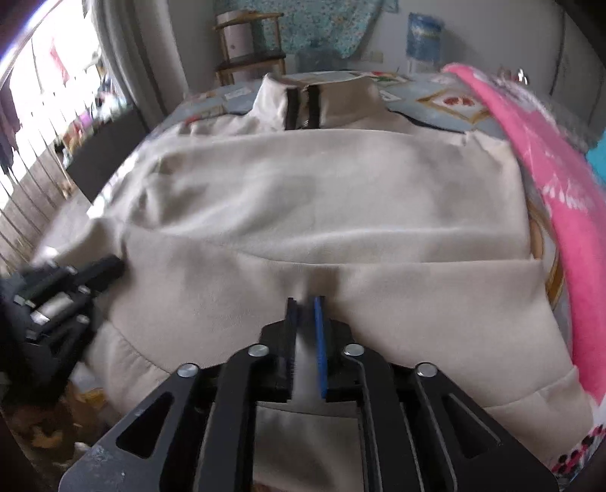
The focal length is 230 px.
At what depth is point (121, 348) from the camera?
116 mm

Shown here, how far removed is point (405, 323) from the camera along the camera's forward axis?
4.46 inches

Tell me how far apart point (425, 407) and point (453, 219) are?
5.92 inches

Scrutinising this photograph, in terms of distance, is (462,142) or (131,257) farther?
(462,142)

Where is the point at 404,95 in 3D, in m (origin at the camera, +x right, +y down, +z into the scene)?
(0.178, -0.289, 0.343)

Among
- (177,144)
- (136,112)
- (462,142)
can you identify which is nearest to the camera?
(462,142)

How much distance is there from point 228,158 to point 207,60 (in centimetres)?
175.9

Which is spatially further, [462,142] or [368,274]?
[462,142]

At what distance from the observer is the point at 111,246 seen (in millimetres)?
167

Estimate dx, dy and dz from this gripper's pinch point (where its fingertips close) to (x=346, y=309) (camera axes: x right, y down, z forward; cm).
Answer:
(1.9, -0.4, -0.6)

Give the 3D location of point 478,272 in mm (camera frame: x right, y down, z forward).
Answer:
(107, 15, 120)

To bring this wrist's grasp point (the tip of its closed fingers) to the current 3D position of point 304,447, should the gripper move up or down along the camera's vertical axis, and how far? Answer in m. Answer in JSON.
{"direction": "down", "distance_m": 0.066}

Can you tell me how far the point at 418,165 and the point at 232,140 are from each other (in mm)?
199

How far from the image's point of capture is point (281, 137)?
0.749 ft

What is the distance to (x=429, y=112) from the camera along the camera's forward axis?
293 millimetres

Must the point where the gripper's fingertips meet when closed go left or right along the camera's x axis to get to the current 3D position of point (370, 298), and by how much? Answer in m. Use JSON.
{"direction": "right", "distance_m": 0.032}

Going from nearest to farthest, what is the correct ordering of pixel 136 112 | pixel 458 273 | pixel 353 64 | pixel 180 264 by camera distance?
1. pixel 458 273
2. pixel 180 264
3. pixel 136 112
4. pixel 353 64

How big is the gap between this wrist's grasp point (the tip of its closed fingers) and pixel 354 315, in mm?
24

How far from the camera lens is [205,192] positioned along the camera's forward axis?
7.92 inches

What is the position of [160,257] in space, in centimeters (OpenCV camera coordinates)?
(-11.6, 0.7, 15.4)

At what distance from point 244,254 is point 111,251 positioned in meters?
0.151

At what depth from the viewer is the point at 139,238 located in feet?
0.546

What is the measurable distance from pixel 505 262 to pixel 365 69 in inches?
76.29

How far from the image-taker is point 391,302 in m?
0.121

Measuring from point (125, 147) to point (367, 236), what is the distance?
1581mm

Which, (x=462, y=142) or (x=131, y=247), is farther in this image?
(x=462, y=142)

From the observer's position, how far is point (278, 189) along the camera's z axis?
0.624ft
